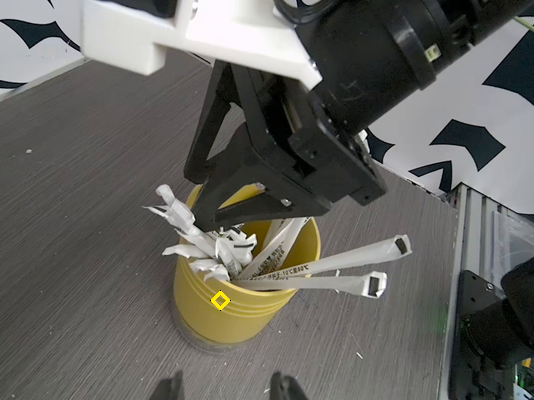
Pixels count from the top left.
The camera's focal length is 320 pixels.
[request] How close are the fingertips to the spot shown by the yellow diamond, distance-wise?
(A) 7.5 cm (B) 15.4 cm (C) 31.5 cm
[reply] (B)
